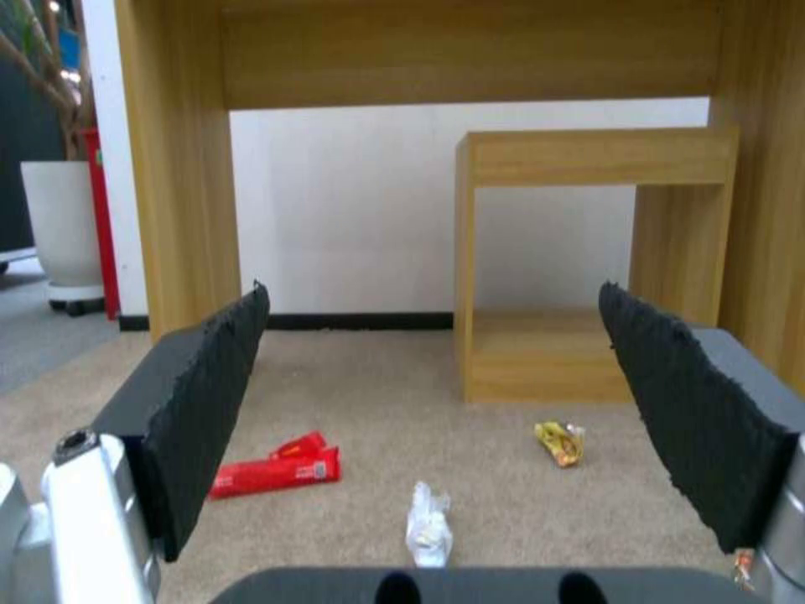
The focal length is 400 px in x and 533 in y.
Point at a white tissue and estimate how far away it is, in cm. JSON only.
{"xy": [428, 528], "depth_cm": 56.4}
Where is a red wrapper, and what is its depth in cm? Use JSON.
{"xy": [277, 469], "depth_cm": 70.2}
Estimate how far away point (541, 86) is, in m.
1.06
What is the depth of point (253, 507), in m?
0.68
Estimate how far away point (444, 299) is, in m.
1.44
